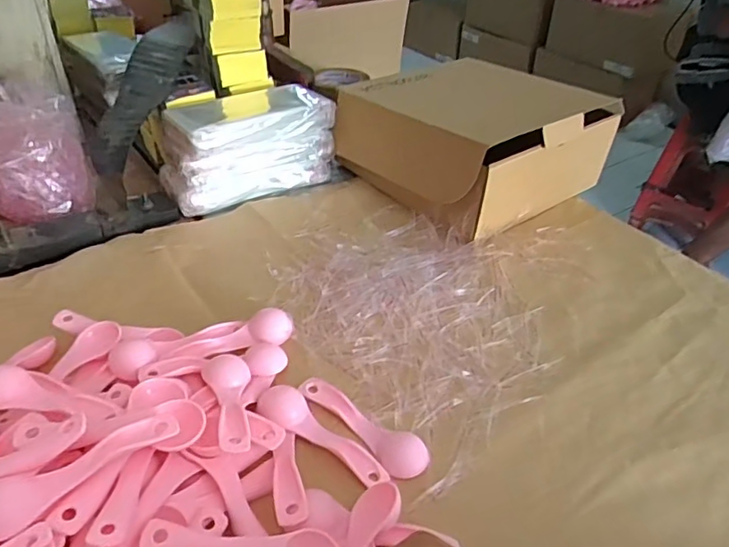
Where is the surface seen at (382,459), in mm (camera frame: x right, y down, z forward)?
(13, 131, 395)

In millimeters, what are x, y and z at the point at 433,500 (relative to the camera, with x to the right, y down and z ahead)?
(46, 153, 376)

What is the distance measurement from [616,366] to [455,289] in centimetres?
15.6

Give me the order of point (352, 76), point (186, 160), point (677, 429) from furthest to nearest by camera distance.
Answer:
point (352, 76) > point (186, 160) > point (677, 429)

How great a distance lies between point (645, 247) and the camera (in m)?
0.628

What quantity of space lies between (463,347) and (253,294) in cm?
20.0

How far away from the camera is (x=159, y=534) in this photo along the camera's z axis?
31.7 cm

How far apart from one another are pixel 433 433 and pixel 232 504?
0.151 meters

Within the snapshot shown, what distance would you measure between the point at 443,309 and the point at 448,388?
9.0cm

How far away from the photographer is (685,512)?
1.247 ft

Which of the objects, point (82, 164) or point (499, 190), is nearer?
point (499, 190)

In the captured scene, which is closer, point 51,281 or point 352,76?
point 51,281

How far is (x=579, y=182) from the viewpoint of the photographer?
708 millimetres

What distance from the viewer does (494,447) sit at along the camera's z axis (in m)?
0.406

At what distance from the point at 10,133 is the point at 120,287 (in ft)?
0.702

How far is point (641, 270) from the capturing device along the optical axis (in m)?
0.597

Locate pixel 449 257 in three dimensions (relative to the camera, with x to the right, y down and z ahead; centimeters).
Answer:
(8.8, -1.6, 57.7)

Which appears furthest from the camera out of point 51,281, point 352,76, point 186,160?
point 352,76

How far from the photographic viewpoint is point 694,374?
0.468 meters

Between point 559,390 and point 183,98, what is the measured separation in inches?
20.52

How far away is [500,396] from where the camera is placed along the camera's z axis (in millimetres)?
444

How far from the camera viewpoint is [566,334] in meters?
0.501
